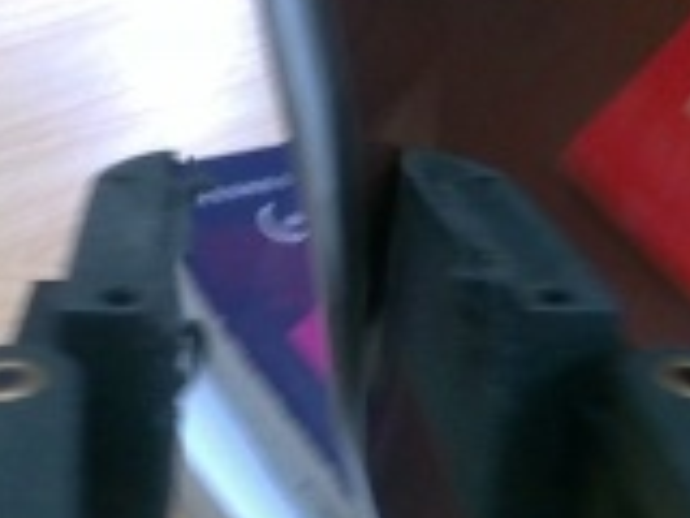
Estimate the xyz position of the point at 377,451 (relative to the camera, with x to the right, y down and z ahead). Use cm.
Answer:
(0.3, 2.1, 10.9)

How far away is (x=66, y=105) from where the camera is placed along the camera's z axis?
0.310 metres

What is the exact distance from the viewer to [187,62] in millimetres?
340

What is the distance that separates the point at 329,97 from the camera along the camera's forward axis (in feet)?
0.293

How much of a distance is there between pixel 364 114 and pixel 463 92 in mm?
13

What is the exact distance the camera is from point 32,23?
341 millimetres

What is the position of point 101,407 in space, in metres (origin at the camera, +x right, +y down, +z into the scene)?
(-0.021, 0.013, 0.078)

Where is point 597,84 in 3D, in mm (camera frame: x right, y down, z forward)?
(29, -21, 115)

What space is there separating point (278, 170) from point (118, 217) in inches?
6.41

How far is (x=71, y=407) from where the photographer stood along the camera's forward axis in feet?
0.226

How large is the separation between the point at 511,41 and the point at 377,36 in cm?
1.8

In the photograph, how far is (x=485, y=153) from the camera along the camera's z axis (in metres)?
0.110

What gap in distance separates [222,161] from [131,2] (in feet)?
0.489

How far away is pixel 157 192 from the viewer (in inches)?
4.04

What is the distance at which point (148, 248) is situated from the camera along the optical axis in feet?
0.290

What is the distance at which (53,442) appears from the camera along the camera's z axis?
0.214 ft

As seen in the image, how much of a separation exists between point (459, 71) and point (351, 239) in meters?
0.021
